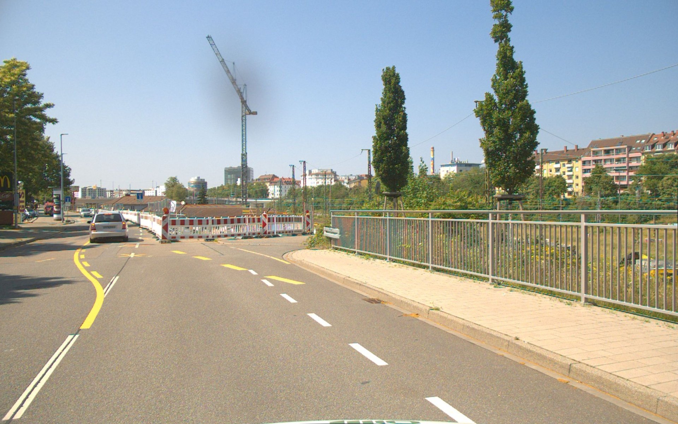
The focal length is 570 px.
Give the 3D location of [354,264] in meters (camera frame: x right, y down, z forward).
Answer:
(0.24, 1.34, 14.46)

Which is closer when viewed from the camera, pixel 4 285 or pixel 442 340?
pixel 442 340

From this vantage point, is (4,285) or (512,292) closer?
(512,292)

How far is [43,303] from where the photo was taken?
9634mm

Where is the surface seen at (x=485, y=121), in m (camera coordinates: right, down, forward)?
(3.38, -2.00, 13.64)

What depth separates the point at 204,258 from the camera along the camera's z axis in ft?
57.4

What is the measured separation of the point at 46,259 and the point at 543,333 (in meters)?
16.9

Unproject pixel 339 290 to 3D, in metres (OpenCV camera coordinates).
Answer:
(-0.10, 1.49, 10.95)

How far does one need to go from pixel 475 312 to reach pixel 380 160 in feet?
41.2

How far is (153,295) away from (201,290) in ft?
3.06

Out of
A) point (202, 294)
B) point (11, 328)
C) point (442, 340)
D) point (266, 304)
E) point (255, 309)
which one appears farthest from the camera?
point (202, 294)

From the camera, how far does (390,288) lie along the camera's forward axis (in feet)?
33.7

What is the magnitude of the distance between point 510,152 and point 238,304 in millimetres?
7287

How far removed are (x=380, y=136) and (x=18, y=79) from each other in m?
40.6

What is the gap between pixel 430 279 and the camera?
11202 mm

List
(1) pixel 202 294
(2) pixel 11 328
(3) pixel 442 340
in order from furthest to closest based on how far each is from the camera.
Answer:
(1) pixel 202 294 > (2) pixel 11 328 > (3) pixel 442 340

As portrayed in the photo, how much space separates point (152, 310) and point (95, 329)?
1.45m

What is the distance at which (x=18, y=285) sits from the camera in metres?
12.0

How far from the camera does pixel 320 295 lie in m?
10.3

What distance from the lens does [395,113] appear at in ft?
66.0

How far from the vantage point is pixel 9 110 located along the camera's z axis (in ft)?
158

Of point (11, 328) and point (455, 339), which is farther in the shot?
point (11, 328)

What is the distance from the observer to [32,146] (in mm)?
48615
